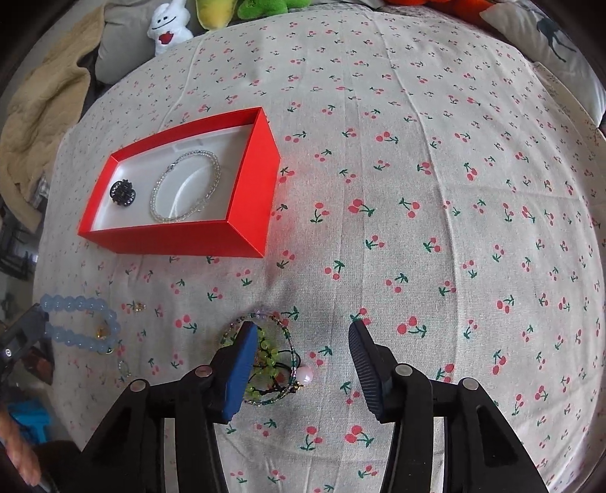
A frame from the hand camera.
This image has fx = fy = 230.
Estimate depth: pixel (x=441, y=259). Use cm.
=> 13.6 cm, roughly.
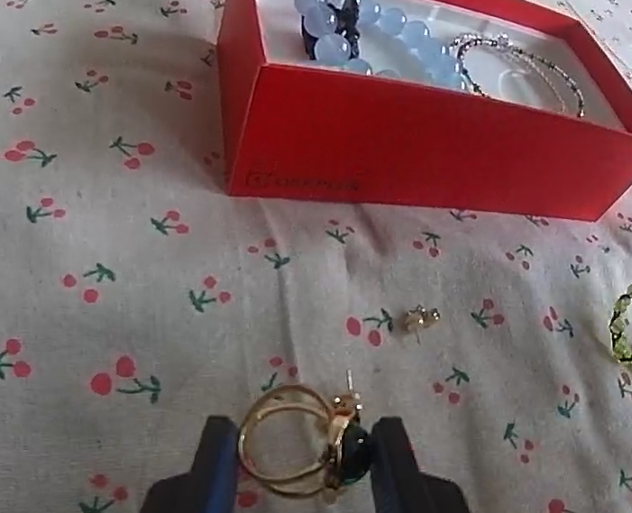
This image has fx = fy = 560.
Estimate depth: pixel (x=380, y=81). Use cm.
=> 15.9 cm, roughly.
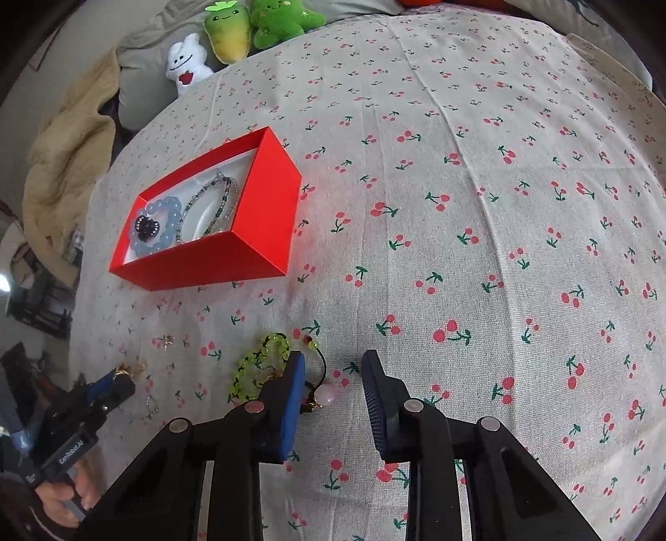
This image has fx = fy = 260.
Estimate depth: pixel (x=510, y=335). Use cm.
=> 10.5 cm, roughly.
